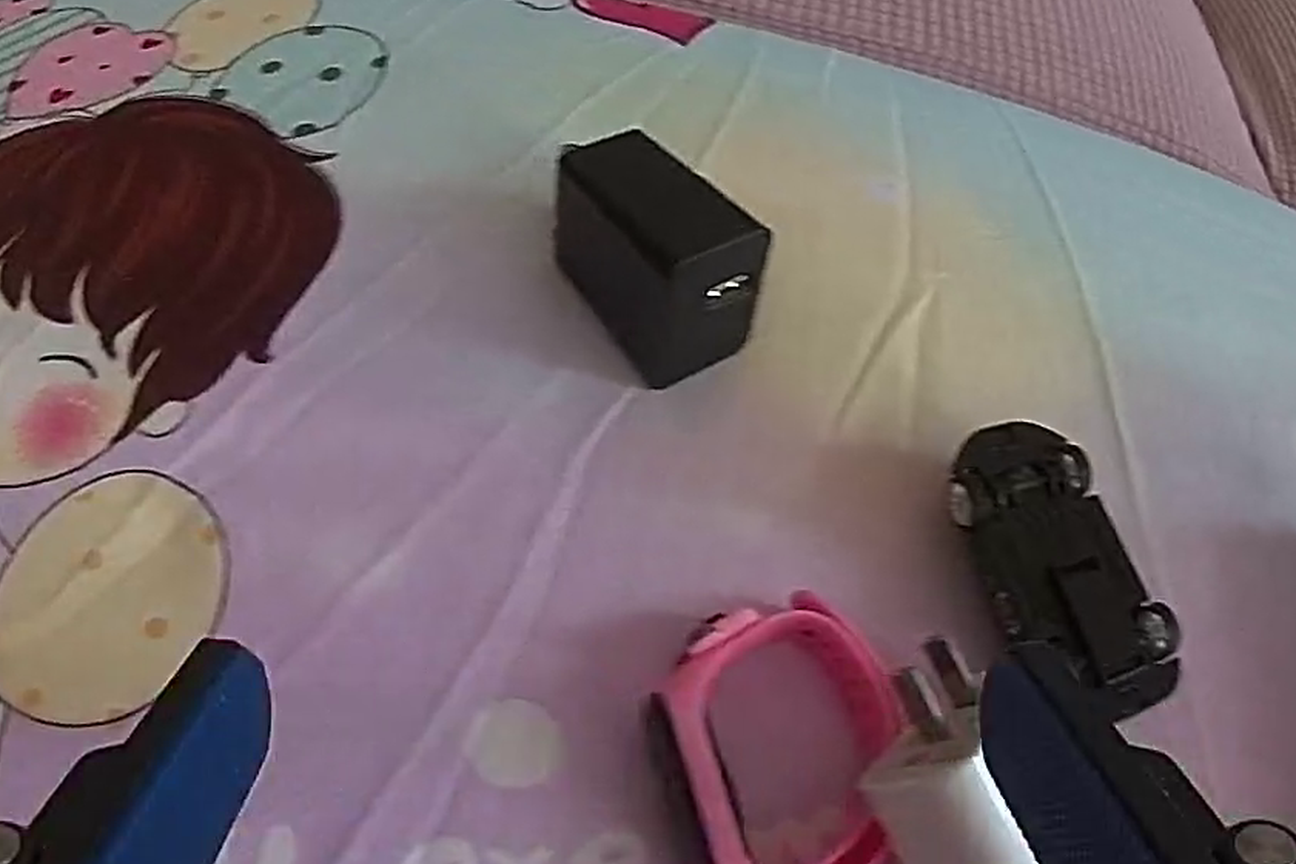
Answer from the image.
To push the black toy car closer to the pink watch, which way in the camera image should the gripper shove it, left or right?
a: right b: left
b: left
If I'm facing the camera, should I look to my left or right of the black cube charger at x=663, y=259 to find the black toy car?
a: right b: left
b: left
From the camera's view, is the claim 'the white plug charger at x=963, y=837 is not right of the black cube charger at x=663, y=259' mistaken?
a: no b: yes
b: yes
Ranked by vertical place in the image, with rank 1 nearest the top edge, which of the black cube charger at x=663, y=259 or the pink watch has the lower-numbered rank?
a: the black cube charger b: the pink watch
a: the black cube charger
